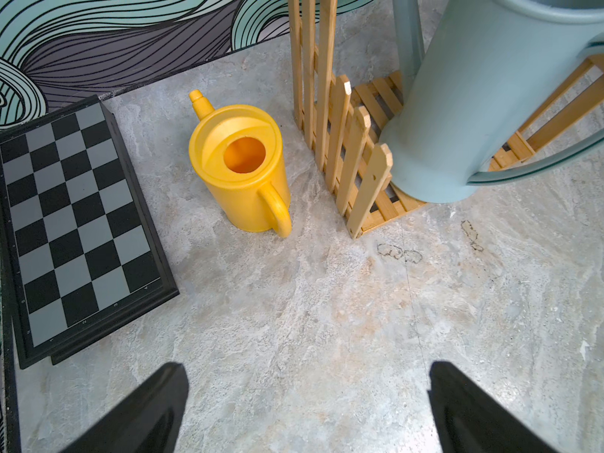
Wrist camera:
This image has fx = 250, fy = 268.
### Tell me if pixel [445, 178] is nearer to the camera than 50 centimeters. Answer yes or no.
yes

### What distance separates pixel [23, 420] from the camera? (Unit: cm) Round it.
29 centimeters

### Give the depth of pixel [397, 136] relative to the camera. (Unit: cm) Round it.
32 centimeters

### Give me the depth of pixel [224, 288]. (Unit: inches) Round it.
13 inches

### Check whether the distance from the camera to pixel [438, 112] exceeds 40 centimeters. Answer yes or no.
no

